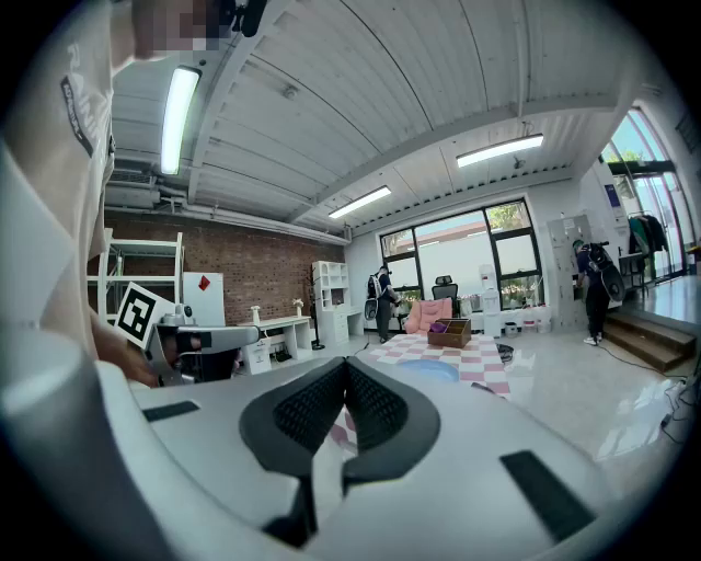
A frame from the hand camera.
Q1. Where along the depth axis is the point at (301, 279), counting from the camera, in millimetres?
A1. 3722 millimetres

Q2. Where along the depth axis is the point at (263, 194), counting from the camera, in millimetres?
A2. 2530 millimetres

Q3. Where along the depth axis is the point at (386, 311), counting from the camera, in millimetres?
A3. 3202 millimetres

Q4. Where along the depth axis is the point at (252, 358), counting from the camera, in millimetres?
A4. 2163 millimetres

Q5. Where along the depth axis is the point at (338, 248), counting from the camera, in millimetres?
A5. 4859 millimetres

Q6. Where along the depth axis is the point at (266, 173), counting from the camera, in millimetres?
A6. 2064 millimetres

